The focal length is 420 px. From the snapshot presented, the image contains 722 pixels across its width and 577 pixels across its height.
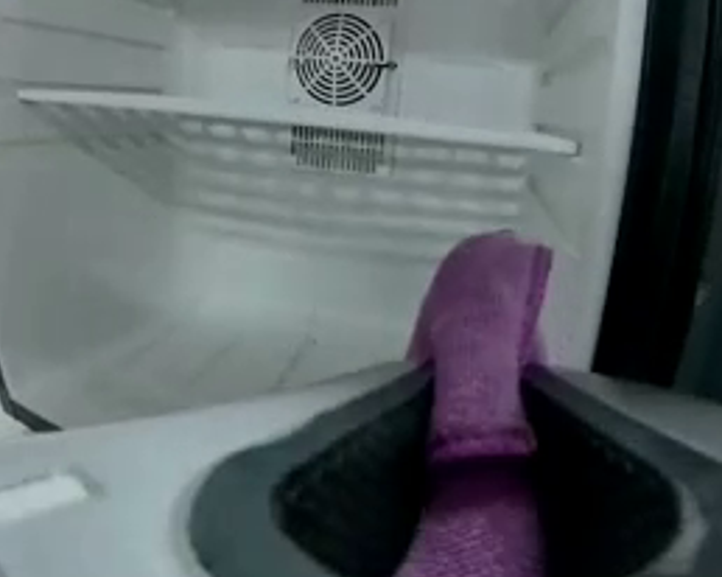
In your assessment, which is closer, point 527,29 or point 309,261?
point 527,29

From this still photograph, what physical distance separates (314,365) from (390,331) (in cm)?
7.7

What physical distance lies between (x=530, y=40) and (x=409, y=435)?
0.971ft

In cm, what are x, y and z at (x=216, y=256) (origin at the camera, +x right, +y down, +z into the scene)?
(-14.5, -2.8, 44.0)

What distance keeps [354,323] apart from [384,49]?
250mm

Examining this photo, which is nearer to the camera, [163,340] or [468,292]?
[468,292]

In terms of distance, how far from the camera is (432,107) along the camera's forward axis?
0.307m

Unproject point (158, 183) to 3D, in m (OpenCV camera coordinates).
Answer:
(-0.199, -0.092, 0.405)

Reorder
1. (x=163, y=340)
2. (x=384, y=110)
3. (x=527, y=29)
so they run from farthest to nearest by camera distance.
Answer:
1. (x=163, y=340)
2. (x=384, y=110)
3. (x=527, y=29)

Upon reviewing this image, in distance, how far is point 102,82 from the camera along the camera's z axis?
0.310 m

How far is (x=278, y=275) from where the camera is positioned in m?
0.428

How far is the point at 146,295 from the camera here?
0.421 m

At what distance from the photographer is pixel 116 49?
30.8 centimetres

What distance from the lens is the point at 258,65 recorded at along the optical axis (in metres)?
0.347

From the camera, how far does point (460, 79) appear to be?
11.56 inches

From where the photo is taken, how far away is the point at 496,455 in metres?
0.100

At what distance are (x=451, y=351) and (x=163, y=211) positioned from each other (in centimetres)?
39.1

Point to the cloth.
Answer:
(465, 533)
